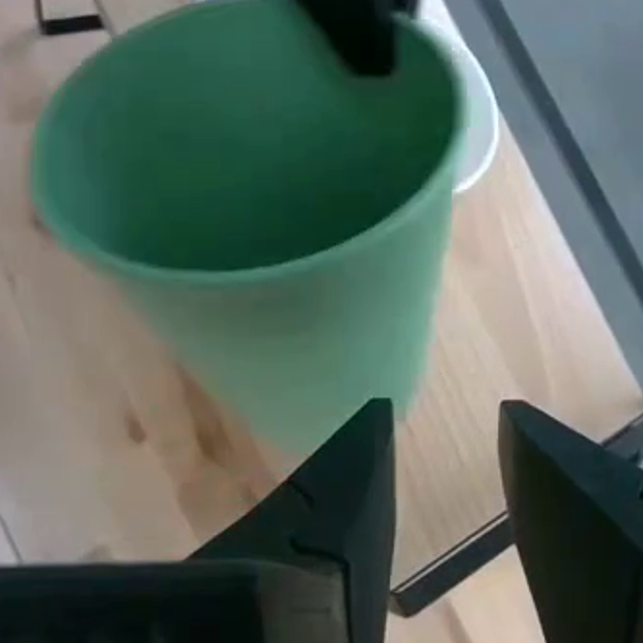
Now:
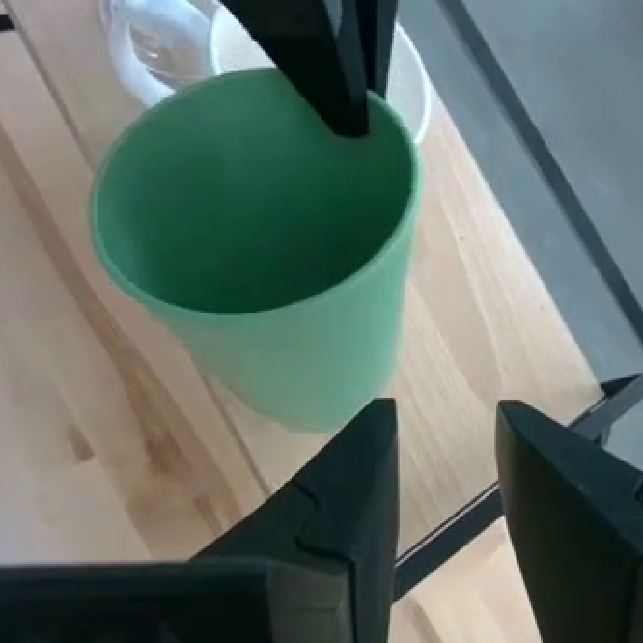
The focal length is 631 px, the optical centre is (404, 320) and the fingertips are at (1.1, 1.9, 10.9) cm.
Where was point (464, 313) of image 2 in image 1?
[516, 320]
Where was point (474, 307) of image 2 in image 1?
[525, 314]
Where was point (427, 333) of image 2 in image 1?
[480, 337]
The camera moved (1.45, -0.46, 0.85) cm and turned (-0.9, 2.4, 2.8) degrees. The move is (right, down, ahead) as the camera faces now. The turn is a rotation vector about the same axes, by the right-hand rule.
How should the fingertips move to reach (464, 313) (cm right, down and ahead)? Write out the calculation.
Same point in image 1: (516, 320)
Lens distortion: small
With the camera's turn undone = (516, 320) rotated by (0.9, -2.4, -2.8) degrees = (489, 305)
Disparity in x = 489 − 464 = 25 px
Pixels from centre = 489 − 404 = 85 px
Depth = (focal length × move right − pixels from centre × move ahead) / disparity = (631 × 1.45 − 85 × 0.85) / 25 = (914.95 − 72.25) / 25 = 842.7 / 25 = 33.7 cm
Right of the camera = (x − centre x) × depth / focal length = (464 − 404) × 33.7 / 631 = 3.2 cm
Down from the camera = (y − centre y) × depth / focal length = (313 − 320) × 33.7 / 631 = -0.4 cm
From the fingertips = (right, down, depth) − fingertips = (3.2, -0.4, 33.7) − (1.1, 1.9, 10.9) = (2.1, -2.3, 22.8) cm
Would the fingertips close on that exact spot? no
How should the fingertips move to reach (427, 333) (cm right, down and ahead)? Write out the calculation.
Same point in image 1: (480, 337)
Lens distortion: small
With the camera's turn undone = (480, 337) rotated by (0.9, -2.4, -2.8) degrees = (454, 324)
Disparity in x = 454 − 427 = 27 px
Pixels from centre = 454 − 404 = 50 px
Depth = (focal length × move right − pixels from centre × move ahead) / disparity = (631 × 1.45 − 50 × 0.85) / 27 = (914.95 − 42.5) / 27 = 872.45 / 27 = 32.3 cm
Right of the camera = (x − centre x) × depth / focal length = (427 − 404) × 32.3 / 631 = 1.2 cm
Down from the camera = (y − centre y) × depth / focal length = (333 − 320) × 32.3 / 631 = 0.7 cm
From the fingertips = (right, down, depth) − fingertips = (1.2, 0.7, 32.3) − (1.1, 1.9, 10.9) = (0.1, -1.2, 21.4) cm
Would the fingertips close on that exact spot? no
